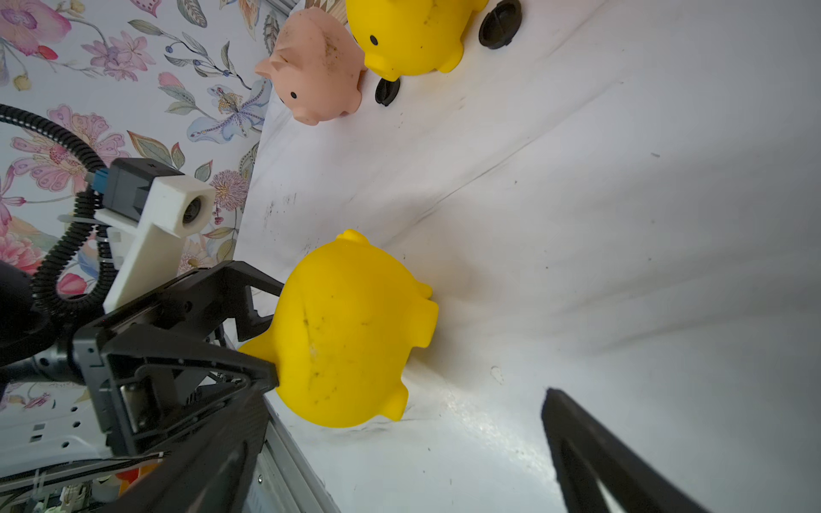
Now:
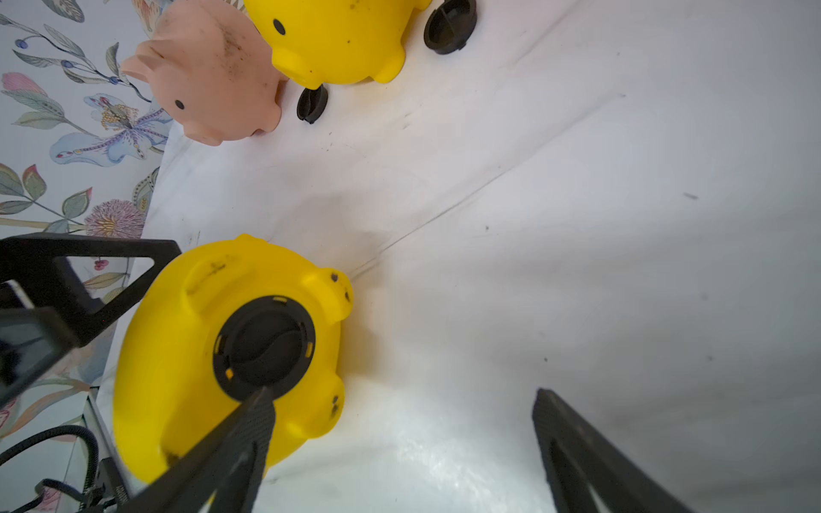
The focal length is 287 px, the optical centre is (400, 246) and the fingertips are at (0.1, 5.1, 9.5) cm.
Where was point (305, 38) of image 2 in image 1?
[391, 46]
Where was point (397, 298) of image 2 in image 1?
[448, 234]
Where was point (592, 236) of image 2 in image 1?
[586, 185]
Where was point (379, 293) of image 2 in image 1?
[436, 231]
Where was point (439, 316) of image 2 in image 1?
[477, 245]
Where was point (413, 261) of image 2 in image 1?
[462, 207]
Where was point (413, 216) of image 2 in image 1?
[463, 175]
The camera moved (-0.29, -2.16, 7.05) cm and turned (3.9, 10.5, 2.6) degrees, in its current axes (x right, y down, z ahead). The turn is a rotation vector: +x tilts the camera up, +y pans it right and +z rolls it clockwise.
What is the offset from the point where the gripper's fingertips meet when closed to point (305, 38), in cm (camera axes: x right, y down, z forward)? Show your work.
Same point in image 1: (391, 46)
Lens distortion: small, but non-square pixels can throw off triangulation
Depth by eye: about 15.9 cm
Right of the camera: about -5.2 cm
Down from the camera: about -10.7 cm
From the fingertips = (right, down, depth) - fingertips = (-5.2, -10.7, 15.9) - (0.1, 5.1, 9.5) = (-5.3, -15.8, 6.4) cm
Would the fingertips close on that exact spot? no
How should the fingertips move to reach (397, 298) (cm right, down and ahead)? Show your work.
Same point in image 1: (448, 234)
Lens distortion: small, but non-square pixels can throw off triangulation
Depth by eye: about 16.8 cm
Right of the camera: about -0.2 cm
Down from the camera: about 2.8 cm
From the fingertips = (right, down, depth) - fingertips = (-0.2, 2.8, 16.8) - (0.1, 5.1, 9.5) = (-0.3, -2.3, 7.3) cm
Would the fingertips close on that exact spot? no
